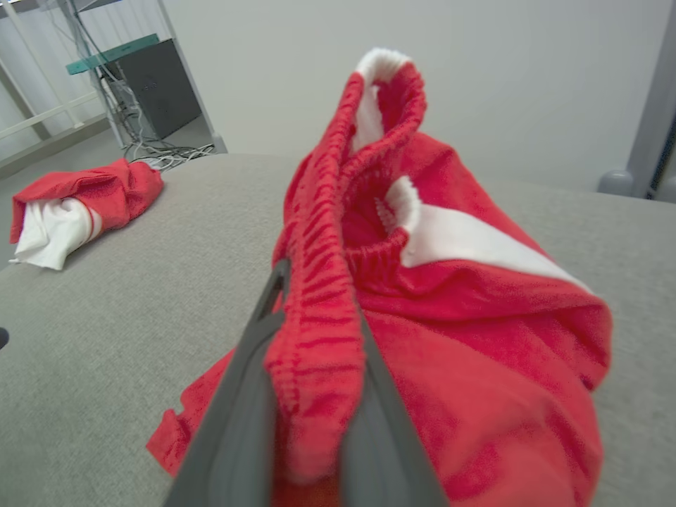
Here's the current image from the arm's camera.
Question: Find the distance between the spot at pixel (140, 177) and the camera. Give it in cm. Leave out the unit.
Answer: 42.1

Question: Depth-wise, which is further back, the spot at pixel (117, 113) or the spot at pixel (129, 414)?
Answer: spot at pixel (117, 113)

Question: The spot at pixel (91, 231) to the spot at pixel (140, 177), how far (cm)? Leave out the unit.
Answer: 10.0

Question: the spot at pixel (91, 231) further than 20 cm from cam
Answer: yes

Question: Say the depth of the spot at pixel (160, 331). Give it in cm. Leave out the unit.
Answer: 23.6

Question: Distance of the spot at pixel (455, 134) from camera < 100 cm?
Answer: yes

